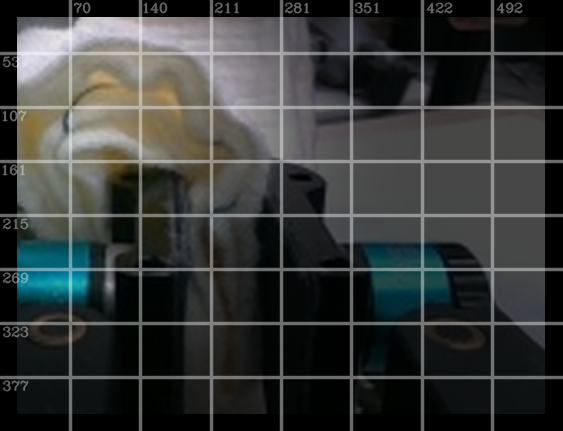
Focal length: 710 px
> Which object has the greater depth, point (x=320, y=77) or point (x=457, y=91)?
point (x=320, y=77)
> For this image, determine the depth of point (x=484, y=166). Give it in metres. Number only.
0.70
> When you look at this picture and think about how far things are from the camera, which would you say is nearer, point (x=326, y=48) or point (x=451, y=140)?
point (x=451, y=140)
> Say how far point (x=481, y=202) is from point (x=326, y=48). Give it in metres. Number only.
2.23
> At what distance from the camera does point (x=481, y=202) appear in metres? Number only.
0.63
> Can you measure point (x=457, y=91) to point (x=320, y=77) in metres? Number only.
1.15
